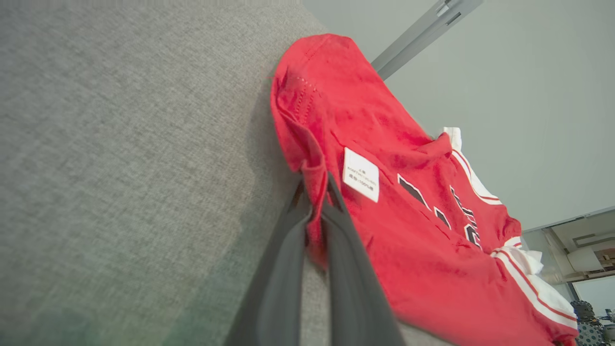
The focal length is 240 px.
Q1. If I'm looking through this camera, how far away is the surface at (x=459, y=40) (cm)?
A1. It's 53.0 cm away.

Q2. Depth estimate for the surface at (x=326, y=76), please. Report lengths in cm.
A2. It's 19.1 cm away.

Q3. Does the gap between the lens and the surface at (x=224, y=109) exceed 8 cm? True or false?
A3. True

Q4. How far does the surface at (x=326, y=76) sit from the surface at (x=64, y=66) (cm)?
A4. They're about 15.6 cm apart.

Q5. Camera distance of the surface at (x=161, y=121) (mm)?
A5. Maybe 96 mm.

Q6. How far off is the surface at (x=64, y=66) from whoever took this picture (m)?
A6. Around 0.082 m.

